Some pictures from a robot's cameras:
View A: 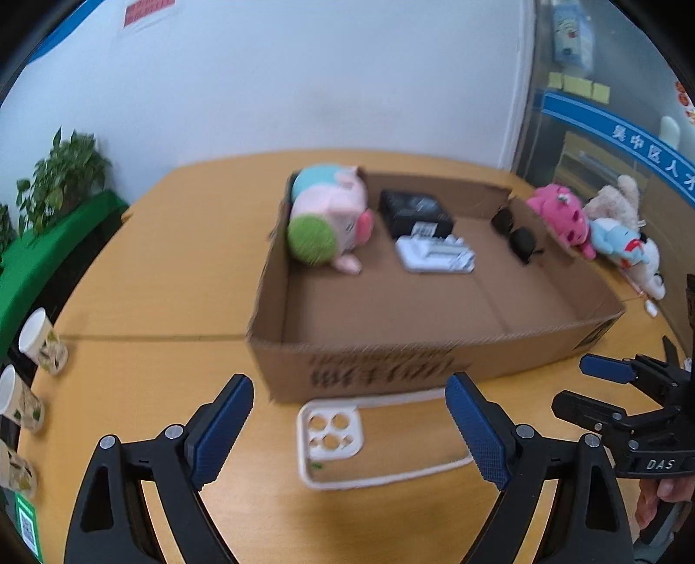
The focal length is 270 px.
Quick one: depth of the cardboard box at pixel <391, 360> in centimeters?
17.2 cm

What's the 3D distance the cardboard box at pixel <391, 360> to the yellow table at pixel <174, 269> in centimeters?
34.3 cm

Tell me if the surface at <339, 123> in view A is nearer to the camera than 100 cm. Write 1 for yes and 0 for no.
1

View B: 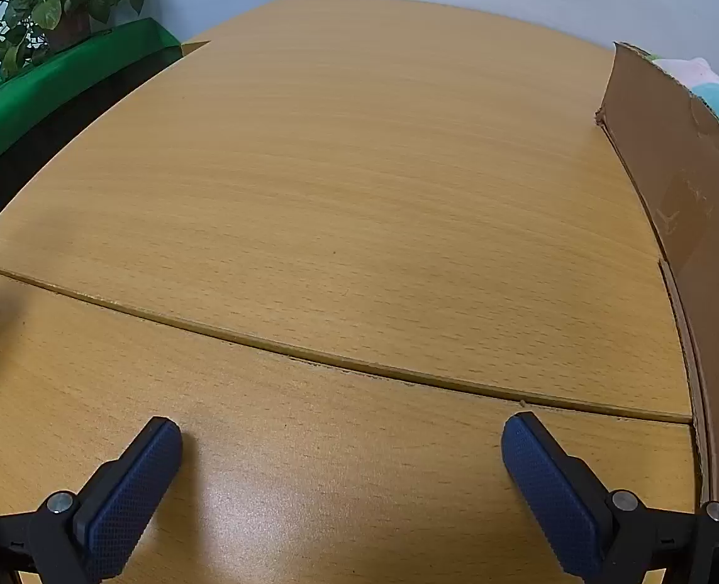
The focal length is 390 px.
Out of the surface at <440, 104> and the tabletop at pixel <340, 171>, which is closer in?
the tabletop at pixel <340, 171>

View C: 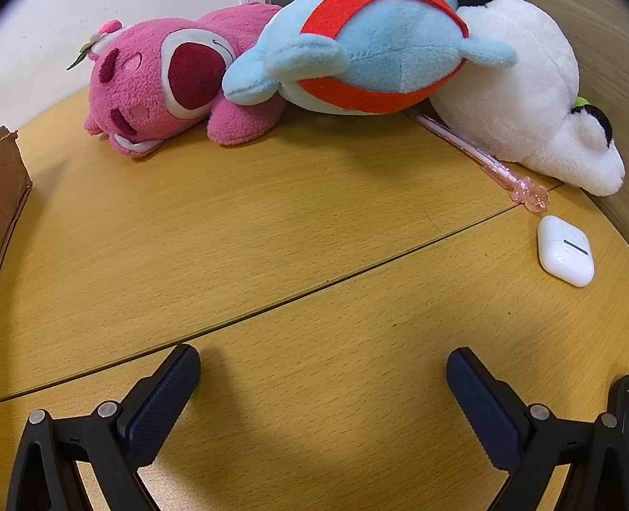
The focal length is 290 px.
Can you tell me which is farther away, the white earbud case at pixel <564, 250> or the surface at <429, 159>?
the surface at <429, 159>

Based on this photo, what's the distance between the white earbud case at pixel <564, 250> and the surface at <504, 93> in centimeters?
10.0 cm

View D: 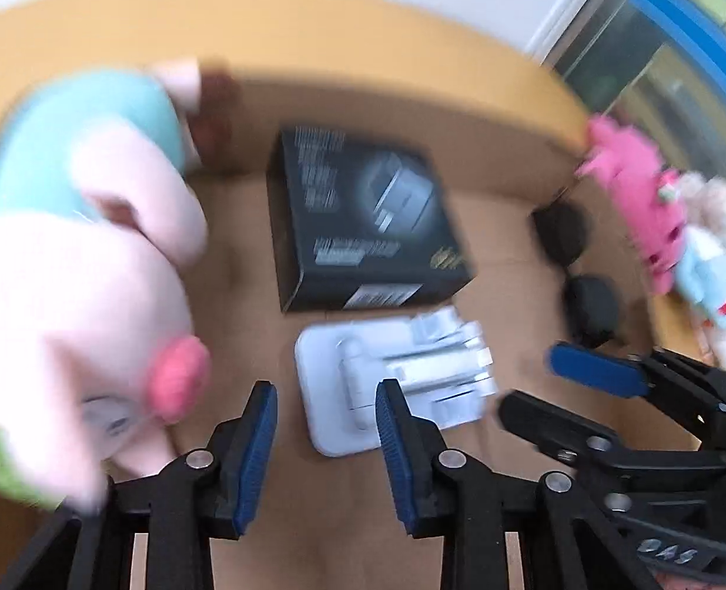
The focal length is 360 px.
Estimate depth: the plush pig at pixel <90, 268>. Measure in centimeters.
7.6 cm

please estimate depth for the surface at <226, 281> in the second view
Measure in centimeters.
14.9 cm

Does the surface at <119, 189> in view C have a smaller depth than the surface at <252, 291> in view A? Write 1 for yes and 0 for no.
1

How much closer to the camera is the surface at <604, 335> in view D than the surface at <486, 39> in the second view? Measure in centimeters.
16.8 cm

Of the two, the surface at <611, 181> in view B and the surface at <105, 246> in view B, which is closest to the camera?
the surface at <105, 246> in view B

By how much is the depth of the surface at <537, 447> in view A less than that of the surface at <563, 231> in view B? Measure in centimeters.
11.7 cm

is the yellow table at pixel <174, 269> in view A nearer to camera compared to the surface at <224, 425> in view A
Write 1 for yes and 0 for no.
0

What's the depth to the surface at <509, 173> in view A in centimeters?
91.1 cm

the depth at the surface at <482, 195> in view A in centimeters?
45.8 cm

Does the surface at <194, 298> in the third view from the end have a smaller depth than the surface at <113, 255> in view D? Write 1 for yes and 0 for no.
0

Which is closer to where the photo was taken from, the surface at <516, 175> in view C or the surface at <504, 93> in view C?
the surface at <504, 93> in view C

